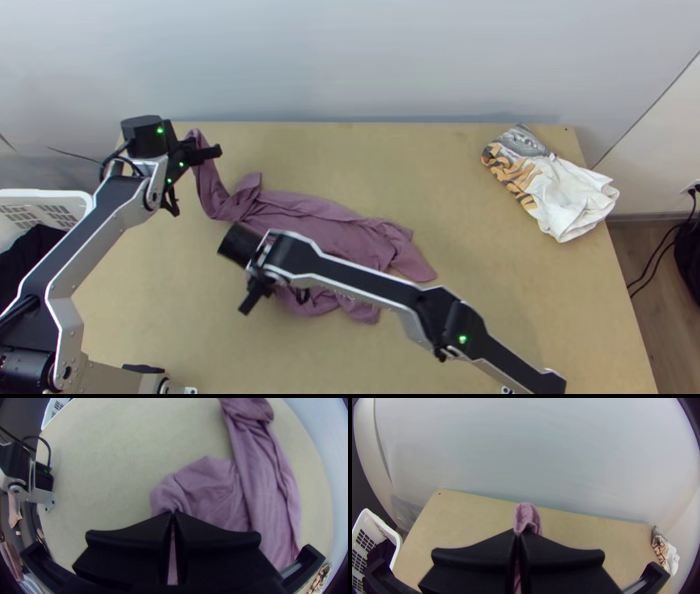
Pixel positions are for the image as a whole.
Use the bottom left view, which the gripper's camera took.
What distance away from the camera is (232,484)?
0.148 m

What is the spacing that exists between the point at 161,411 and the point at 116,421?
86mm

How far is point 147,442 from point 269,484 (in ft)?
0.645

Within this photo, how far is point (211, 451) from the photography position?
0.564 feet

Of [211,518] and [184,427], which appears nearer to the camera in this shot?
[211,518]

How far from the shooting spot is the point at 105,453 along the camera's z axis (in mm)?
177

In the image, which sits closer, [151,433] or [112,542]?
[112,542]

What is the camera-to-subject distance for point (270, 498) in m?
0.143

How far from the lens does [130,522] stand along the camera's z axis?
0.501 ft

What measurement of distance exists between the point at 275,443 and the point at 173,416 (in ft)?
0.621

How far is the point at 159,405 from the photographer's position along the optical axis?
0.642ft

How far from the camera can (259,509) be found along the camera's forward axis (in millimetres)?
139

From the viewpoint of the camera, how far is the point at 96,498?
161mm

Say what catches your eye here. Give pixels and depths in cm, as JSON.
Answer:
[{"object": "t-shirt", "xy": [206, 492], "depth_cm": 14.6}]

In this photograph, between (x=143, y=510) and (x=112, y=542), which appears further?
(x=143, y=510)

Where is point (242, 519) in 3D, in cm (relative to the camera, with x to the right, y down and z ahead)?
(9.1, 5.1, 14.3)

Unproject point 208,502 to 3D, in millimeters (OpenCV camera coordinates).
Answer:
(42, 26, 146)

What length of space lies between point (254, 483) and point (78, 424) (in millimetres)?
359
